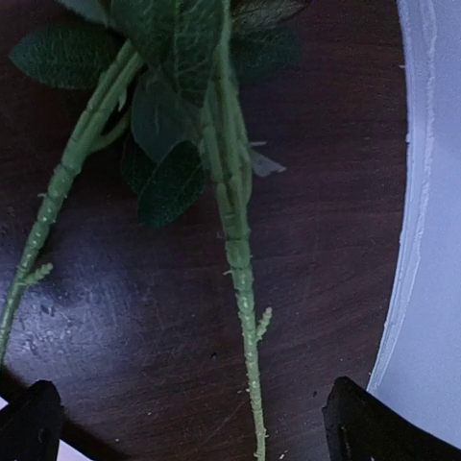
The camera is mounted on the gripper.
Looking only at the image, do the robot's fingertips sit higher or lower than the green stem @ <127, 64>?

lower

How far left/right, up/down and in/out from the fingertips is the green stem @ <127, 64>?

19 mm to the left, 96 mm up and 32 mm forward

